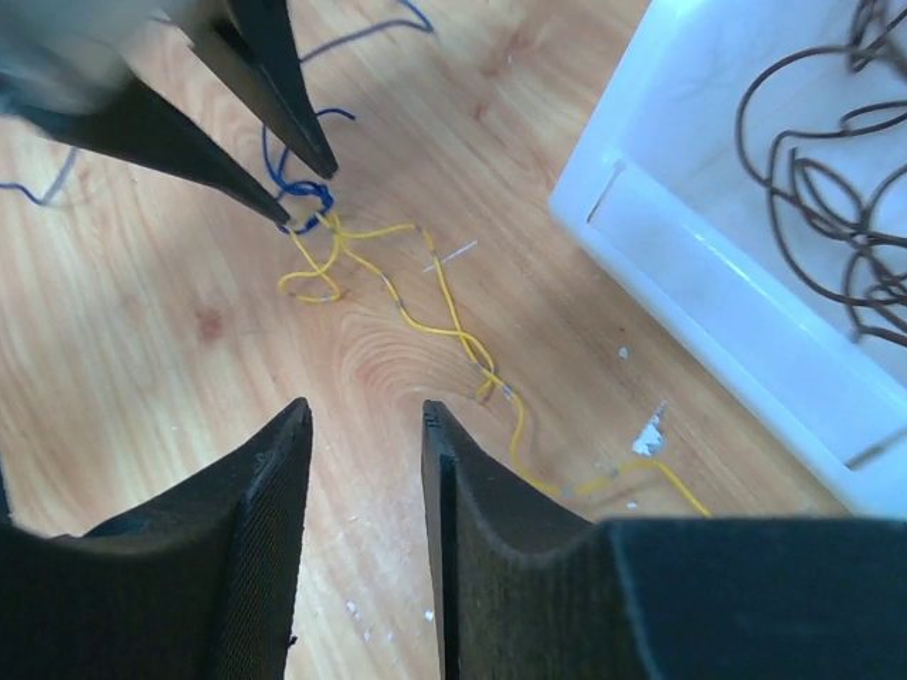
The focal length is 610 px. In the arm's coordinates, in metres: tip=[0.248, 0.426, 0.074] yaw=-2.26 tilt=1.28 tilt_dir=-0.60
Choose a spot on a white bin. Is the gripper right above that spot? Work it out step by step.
White bin: pixel (659, 201)
Spot straight below the gripper: (433, 464)
Offset right in the picture ~ 0.076 m
Offset up in the picture ~ 0.056 m
Picture right, in the arm's axes = (cos(yaw), sin(yaw)) = (cos(-2.26), sin(-2.26)) = (-0.636, -0.772)
Picture up, in the arm's axes = (-sin(yaw), cos(yaw)) = (0.772, -0.636)
Move = offset right * picture right + offset up * picture up = 0.076 * (-0.636, -0.772) + 0.056 * (0.772, -0.636) = (-0.005, -0.094) m
Target = tip + move = (0.248, 0.426) + (-0.005, -0.094) = (0.243, 0.332) m
Length of the move = sqrt((-0.005)**2 + (-0.094)**2) = 0.094 m
Lined up (within 0.02 m)? 0.094 >= 0.02, so no
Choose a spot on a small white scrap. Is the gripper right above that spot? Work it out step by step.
Small white scrap: pixel (651, 439)
Spot straight below the gripper: (433, 464)
Offset right in the picture ~ 0.068 m
Offset up in the picture ~ 0.003 m
Picture right, in the arm's axes = (cos(yaw), sin(yaw)) = (cos(-2.26), sin(-2.26)) = (-0.636, -0.772)
Picture up, in the arm's axes = (-sin(yaw), cos(yaw)) = (0.772, -0.636)
Move = offset right * picture right + offset up * picture up = 0.068 * (-0.636, -0.772) + 0.003 * (0.772, -0.636) = (-0.041, -0.054) m
Target = tip + move = (0.248, 0.426) + (-0.041, -0.054) = (0.207, 0.372) m
Length of the move = sqrt((-0.041)**2 + (-0.054)**2) = 0.068 m
Lined up (within 0.02 m)? 0.068 >= 0.02, so no
